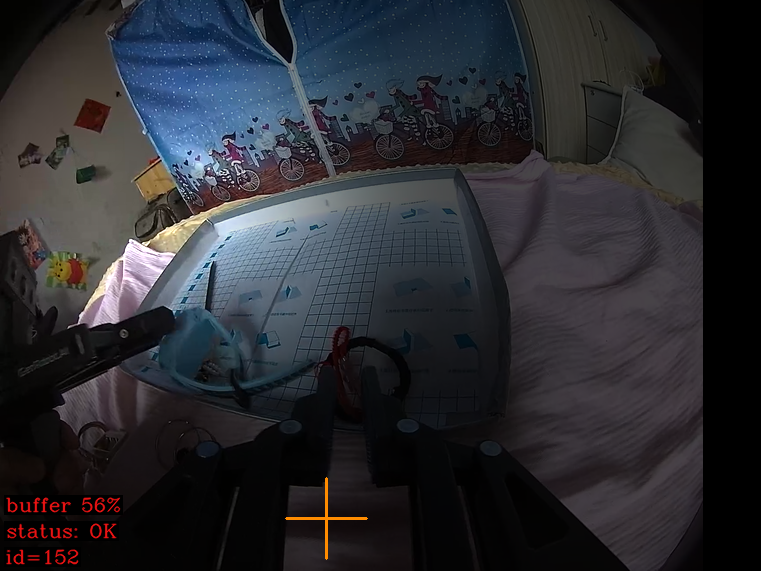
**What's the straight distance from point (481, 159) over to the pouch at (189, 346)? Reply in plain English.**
Point (481, 159) and the pouch at (189, 346) are 97.0 cm apart.

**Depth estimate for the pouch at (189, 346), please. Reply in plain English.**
From where the picture was taken, the pouch at (189, 346) is about 15.7 cm away.

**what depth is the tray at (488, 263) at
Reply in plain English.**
The tray at (488, 263) lies at roughly 15.3 cm from the camera.

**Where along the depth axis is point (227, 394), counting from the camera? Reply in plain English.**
The distance between the lens and point (227, 394) is 15.3 cm.

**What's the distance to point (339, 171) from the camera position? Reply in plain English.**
In camera coordinates, point (339, 171) has a depth of 86.9 cm.

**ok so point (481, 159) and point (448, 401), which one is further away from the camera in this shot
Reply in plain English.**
For point (481, 159) versus point (448, 401), the deeper object is point (481, 159).

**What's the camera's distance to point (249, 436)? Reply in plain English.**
The estimated depth of point (249, 436) from the camera is 14.9 cm.

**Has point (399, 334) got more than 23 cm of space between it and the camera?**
No.

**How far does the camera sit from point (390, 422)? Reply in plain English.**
The depth of point (390, 422) is 8.1 cm.

